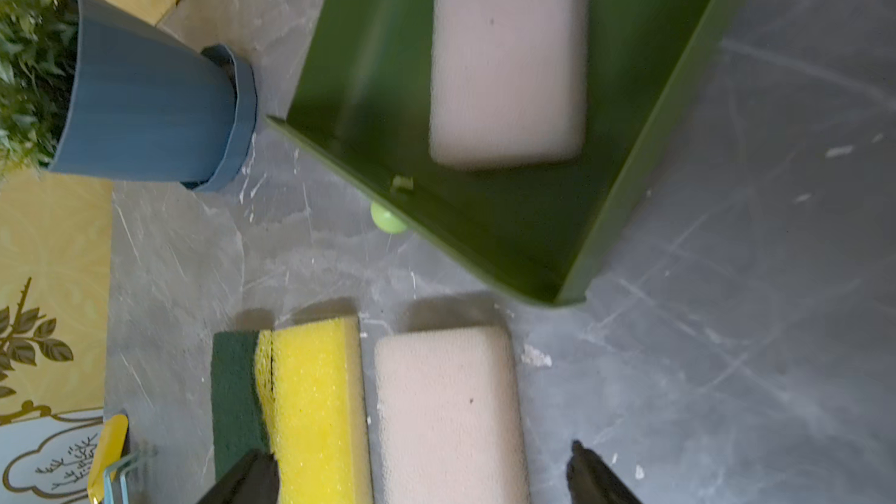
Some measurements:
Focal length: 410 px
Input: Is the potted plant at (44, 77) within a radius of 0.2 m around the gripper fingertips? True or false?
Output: False.
